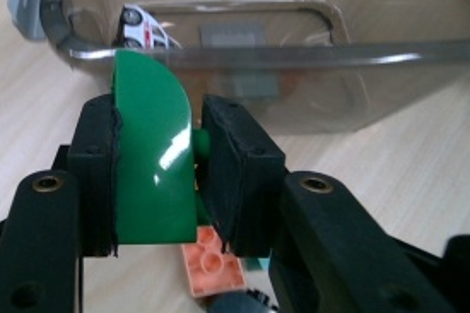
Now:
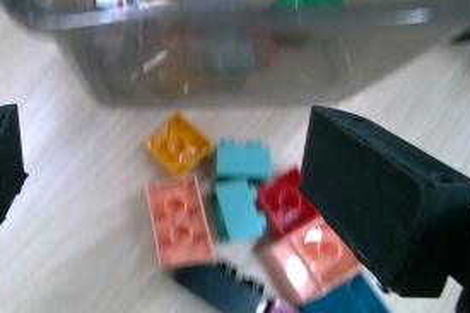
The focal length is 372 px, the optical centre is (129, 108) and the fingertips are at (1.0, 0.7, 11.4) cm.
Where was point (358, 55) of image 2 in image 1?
[373, 86]
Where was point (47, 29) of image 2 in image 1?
[85, 65]
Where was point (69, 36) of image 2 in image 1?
[103, 71]
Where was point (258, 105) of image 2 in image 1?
[280, 132]
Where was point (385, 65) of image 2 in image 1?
[402, 96]
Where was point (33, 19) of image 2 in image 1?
[73, 56]
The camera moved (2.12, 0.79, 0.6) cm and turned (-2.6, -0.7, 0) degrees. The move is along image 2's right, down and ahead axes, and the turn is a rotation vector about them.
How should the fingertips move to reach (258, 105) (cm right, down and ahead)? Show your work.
Same point in image 1: (280, 132)
Lens distortion: small
Without the rotation = (280, 132) rotated by (2.6, 0.7, 0) degrees = (285, 115)
Shift in x = 285 - 258 = 27 px
Pixels from centre = 285 - 129 = 156 px
Depth = (focal length * move right - pixels from centre * move ahead) / shift = (372 * 2.12 - 156 * 0.6) / 27 = (788.64 - 93.6) / 27 = 695.04 / 27 = 25.7 cm
Right of the camera = (x - centre x) * depth / focal length = (258 - 129) * 25.7 / 372 = 8.9 cm
Down from the camera = (y - centre y) * depth / focal length = (105 - 108) * 25.7 / 372 = -0.2 cm
Offset = (right, down, depth) - fingertips = (8.9, -0.2, 25.7) - (1.0, 0.7, 11.4) = (7.9, -0.9, 14.3) cm
Is that point where the fingertips would close? no
